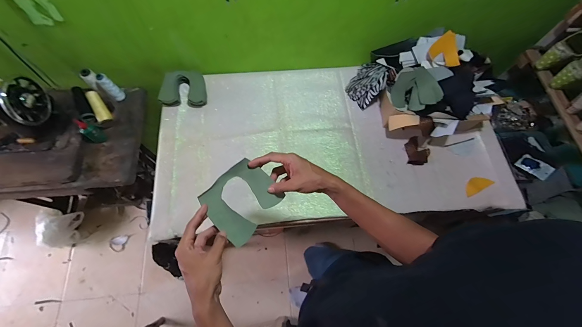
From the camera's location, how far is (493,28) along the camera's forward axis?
101.6 cm

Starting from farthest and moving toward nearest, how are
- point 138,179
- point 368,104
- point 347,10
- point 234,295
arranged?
point 234,295 > point 138,179 > point 368,104 > point 347,10

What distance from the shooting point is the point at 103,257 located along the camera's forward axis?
1427 mm

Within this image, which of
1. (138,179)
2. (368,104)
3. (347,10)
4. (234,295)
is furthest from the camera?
(234,295)

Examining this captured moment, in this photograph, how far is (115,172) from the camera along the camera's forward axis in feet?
2.75

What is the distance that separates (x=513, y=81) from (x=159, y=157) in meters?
1.38

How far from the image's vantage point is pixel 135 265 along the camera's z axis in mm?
1407

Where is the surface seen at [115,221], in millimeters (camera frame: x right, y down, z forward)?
(-1061, 351, 1509)

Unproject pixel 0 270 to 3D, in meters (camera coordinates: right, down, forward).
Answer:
(-1.590, 0.584, 1.365)

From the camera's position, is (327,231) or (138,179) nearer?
(138,179)

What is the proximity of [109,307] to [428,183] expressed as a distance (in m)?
1.66

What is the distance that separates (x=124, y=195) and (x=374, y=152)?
3.700ft

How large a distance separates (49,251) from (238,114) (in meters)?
1.40

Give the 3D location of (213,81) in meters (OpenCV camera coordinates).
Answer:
(-0.299, -0.316, 0.962)

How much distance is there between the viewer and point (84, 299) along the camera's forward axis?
134.9cm

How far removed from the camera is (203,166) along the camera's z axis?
2.784 feet

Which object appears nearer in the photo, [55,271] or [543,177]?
[543,177]

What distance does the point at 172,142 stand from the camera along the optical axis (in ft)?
2.84

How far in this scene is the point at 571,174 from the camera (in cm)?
90.1

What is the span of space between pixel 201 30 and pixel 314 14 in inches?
14.43

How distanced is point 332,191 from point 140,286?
4.672 ft

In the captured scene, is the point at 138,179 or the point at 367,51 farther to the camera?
the point at 138,179

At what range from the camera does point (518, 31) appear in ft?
3.01
